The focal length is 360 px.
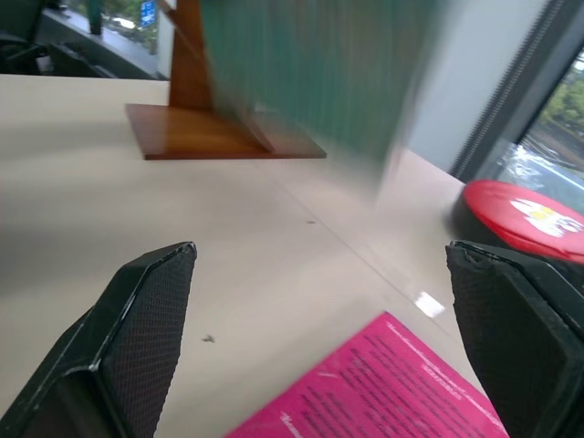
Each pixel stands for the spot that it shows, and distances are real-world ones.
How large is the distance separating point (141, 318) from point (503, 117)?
899mm

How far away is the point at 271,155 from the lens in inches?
21.23

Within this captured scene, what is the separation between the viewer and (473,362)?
0.084 m

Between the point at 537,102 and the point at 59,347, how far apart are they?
101.7 cm

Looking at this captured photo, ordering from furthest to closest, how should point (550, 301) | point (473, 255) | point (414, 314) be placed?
point (414, 314) > point (473, 255) > point (550, 301)

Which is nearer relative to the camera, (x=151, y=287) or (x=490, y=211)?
(x=151, y=287)

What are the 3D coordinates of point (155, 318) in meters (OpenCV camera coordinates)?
(-0.027, 0.021, 0.073)

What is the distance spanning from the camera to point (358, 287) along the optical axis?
14.36 inches

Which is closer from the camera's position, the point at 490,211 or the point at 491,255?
the point at 491,255

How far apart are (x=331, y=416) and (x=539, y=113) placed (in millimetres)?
935

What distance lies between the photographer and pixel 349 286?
1.192ft

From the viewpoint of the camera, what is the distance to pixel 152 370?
71mm

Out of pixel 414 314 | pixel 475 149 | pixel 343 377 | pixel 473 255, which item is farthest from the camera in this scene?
pixel 475 149

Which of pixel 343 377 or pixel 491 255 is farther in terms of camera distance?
pixel 343 377

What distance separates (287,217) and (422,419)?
25.1 cm

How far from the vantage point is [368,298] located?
355 millimetres

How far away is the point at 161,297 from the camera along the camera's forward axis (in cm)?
7.8

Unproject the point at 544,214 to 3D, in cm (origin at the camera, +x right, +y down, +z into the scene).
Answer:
(33.6, -0.5, 46.7)

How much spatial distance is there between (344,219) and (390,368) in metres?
0.220

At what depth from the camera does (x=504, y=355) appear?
0.071 metres

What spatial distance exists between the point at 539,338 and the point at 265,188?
1.382 ft

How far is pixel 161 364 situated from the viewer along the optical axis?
75 mm

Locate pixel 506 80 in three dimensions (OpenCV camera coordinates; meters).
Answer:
(0.477, -0.299, 0.776)
